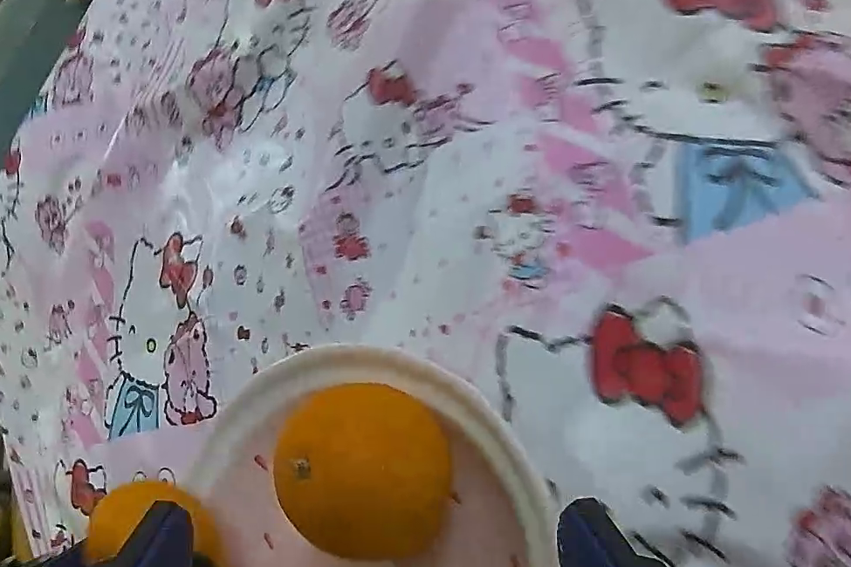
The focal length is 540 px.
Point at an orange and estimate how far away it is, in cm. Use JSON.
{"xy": [360, 467], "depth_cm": 16.7}
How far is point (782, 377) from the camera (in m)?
0.121
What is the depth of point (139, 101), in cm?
34.5
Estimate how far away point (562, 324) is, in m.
0.175
